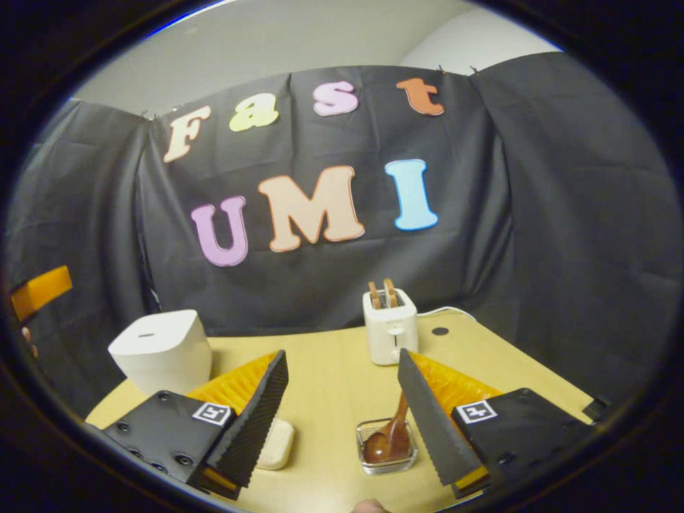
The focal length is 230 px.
Input: Estimate the camera's range to the point at [474, 135]. Use millimetres.
Output: around 740 mm
Input: Distance from camera to the point at [306, 90]: does it exceed 400 mm? Answer yes or no.
Output: yes
Input: Looking at this photo, would you say the point at [421, 380] is nearer to the camera than the point at [530, 264]? Answer yes or no.
Output: yes
Input: 520 mm: is the point at [221, 305] farther than that from the camera? Answer yes or no.
Output: yes
Input: How far from the camera would you say the point at [155, 261] is in millimetres?
Output: around 804 mm
